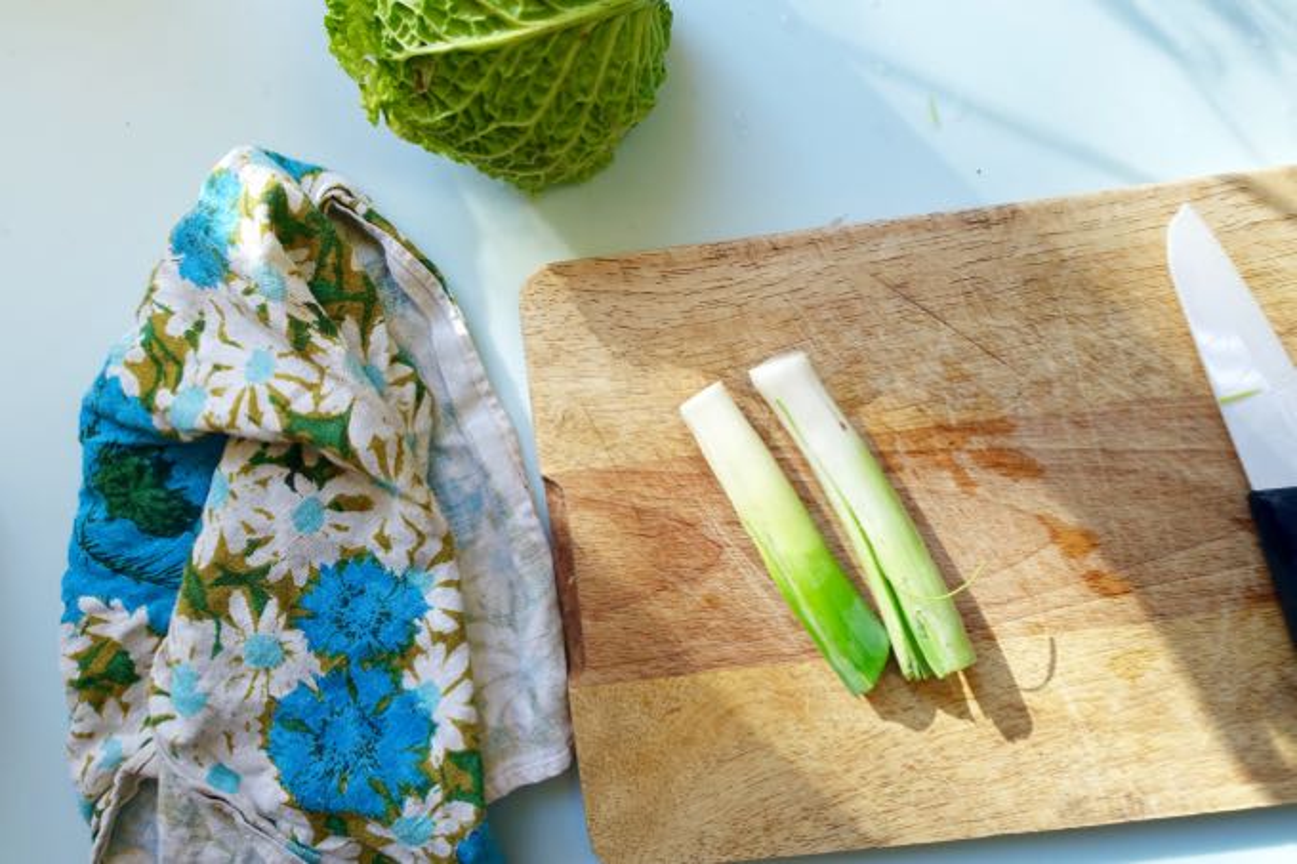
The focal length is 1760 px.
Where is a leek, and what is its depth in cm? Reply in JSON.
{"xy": [868, 523], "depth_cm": 71.4}
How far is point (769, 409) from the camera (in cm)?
73.6
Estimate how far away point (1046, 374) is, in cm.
73.2
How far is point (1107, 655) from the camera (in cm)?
72.0
